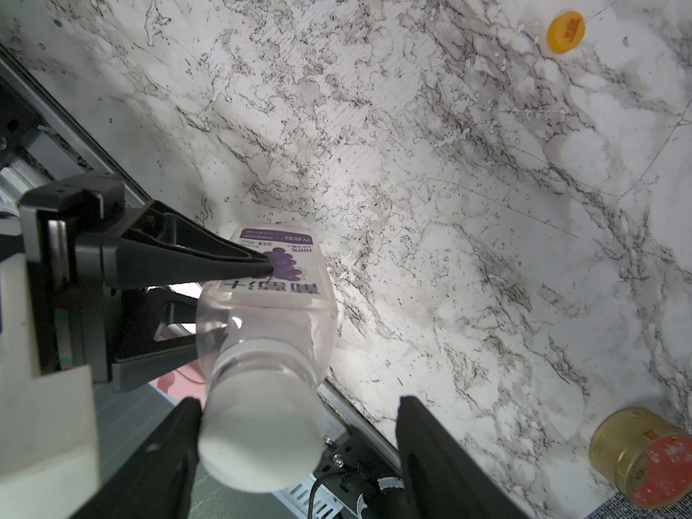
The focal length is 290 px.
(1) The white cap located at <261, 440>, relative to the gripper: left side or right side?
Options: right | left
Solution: left
